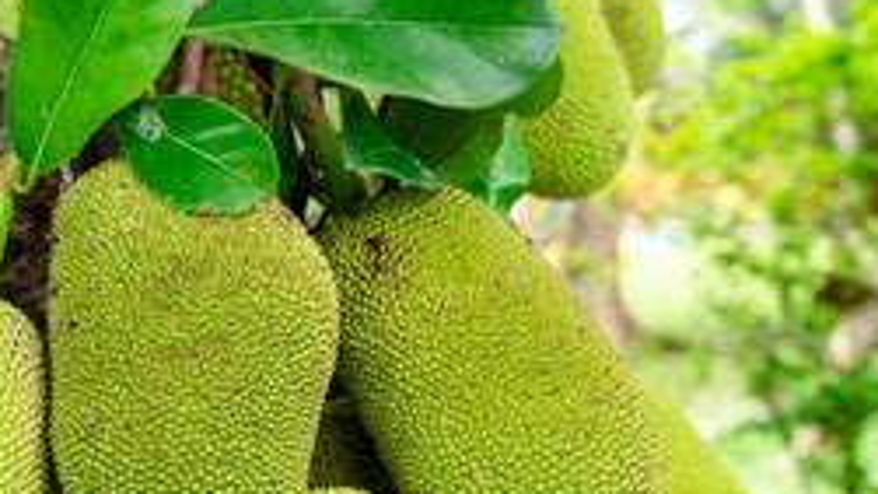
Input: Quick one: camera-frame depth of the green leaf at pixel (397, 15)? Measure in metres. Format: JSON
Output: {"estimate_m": 1.39}
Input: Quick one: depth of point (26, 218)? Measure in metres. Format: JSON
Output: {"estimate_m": 1.44}
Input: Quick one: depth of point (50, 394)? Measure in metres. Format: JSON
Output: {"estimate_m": 1.37}
